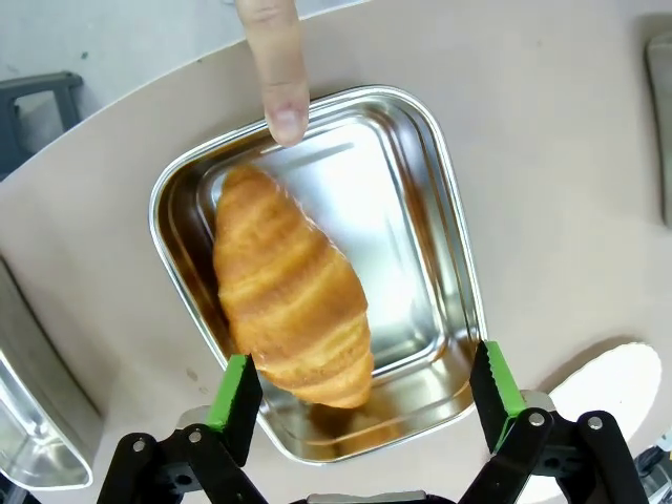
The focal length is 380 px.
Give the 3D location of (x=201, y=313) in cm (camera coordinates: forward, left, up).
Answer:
(16.7, 6.2, -2.6)

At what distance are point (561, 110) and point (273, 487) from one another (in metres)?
0.364

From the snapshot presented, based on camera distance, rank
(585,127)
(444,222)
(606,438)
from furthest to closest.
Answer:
(585,127)
(444,222)
(606,438)

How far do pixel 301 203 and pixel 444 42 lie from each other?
0.402ft

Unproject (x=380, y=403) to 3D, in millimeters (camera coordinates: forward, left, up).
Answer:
(230, -29, -93)

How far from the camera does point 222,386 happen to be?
0.388ft

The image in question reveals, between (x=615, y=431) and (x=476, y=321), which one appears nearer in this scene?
(x=615, y=431)

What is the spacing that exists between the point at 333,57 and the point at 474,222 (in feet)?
0.416

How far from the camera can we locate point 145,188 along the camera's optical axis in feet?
0.637

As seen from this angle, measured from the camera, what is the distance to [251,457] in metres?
0.270

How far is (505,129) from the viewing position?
204 mm

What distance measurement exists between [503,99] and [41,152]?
28.2 cm

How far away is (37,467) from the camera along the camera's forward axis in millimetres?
216

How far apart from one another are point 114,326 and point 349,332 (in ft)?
0.523

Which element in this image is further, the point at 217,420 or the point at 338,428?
the point at 338,428

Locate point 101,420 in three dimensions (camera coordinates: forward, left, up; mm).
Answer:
(243, 186, -129)

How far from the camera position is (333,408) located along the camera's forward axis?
0.235m

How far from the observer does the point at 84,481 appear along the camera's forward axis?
198mm

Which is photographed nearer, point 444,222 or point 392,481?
point 444,222

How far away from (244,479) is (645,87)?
0.340 metres

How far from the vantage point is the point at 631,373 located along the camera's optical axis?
0.929ft

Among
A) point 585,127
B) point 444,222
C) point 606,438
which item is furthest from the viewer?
point 585,127

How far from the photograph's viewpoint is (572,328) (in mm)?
262
